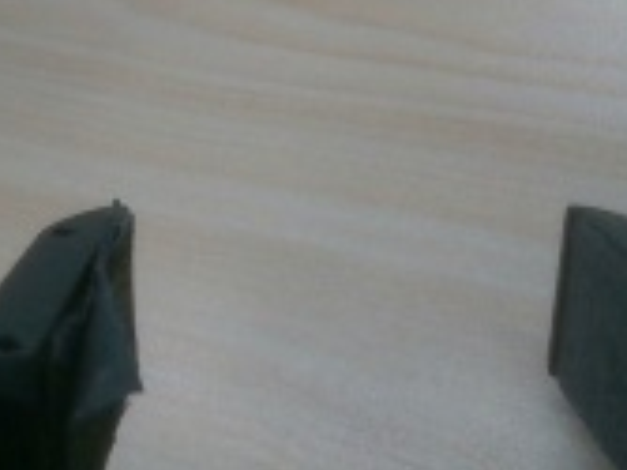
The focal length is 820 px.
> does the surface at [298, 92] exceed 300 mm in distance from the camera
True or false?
False
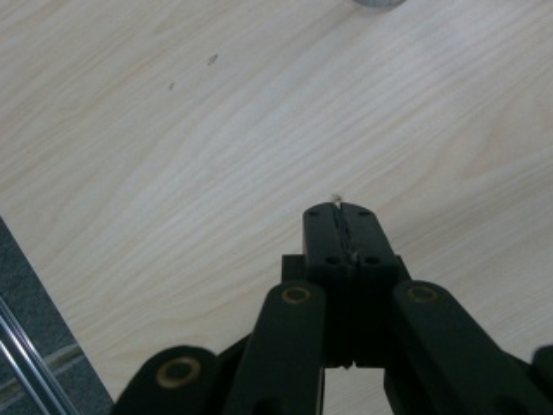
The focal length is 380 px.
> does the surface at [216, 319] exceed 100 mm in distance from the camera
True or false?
True
